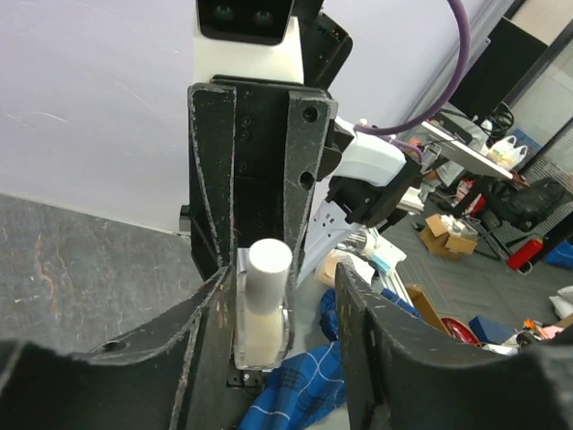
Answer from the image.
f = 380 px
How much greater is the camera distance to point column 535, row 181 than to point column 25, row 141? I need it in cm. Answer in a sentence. The distance from the camera to point column 535, row 181 exceeds that to point column 25, row 141 by 316 cm.
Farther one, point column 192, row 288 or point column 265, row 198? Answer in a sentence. Between point column 265, row 198 and point column 192, row 288, the one that lies farther from the camera is point column 192, row 288.
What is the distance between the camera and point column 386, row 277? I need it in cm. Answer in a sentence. Measured from the camera, point column 386, row 277 is 109 cm away.
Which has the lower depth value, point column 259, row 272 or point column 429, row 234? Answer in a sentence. Between point column 259, row 272 and point column 429, row 234, the one that comes first in depth is point column 259, row 272.
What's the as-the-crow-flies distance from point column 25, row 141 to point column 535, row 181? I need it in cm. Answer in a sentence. The 3D distance between point column 25, row 141 and point column 535, row 181 comes to 441 cm.
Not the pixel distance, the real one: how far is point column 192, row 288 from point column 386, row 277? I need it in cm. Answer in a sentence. As the crow flies, point column 192, row 288 to point column 386, row 277 is 58 cm.
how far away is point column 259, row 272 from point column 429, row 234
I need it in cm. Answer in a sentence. Between point column 429, row 234 and point column 259, row 272, the distance is 347 cm.
